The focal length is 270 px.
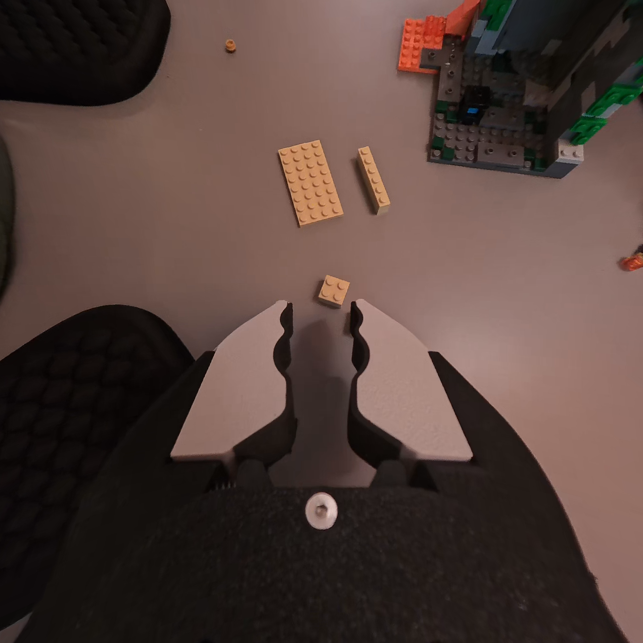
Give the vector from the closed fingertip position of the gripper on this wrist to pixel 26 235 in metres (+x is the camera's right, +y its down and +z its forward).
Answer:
(-0.213, -0.053, 0.050)

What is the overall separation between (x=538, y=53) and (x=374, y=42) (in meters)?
0.124

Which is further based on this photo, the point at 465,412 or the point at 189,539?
the point at 465,412

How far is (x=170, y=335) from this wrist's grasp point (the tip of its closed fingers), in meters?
0.102

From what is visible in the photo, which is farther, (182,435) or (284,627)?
(182,435)

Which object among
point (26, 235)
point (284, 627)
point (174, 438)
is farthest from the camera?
point (26, 235)

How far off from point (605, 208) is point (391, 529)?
0.867ft

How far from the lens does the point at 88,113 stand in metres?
0.214

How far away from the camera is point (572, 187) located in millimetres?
194

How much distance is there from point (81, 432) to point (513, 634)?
7.71 inches

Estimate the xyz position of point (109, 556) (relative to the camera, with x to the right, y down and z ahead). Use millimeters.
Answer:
(-37, 41, 47)

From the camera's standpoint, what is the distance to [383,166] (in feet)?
0.659

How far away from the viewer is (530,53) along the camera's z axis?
0.673 feet

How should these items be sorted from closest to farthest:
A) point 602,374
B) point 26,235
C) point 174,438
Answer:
point 174,438 < point 602,374 < point 26,235

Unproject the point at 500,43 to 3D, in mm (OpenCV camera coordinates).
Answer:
(135, -209, 203)

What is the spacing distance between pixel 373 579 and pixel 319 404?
0.421 feet

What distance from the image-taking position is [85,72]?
200 mm

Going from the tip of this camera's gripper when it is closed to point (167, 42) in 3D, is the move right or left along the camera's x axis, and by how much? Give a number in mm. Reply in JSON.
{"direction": "left", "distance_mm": 129}

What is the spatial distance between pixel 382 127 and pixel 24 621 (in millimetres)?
381

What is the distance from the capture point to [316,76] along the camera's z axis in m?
0.218

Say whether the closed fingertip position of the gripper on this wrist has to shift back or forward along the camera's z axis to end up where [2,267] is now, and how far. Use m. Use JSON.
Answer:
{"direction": "forward", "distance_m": 0.041}

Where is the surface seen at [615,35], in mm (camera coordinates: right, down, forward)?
(166, -161, 152)

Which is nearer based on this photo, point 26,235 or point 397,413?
point 397,413

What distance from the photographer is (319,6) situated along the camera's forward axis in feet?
0.759

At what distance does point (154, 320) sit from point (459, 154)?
0.240m

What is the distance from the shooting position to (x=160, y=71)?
0.221m

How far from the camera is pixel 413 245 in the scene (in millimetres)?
189
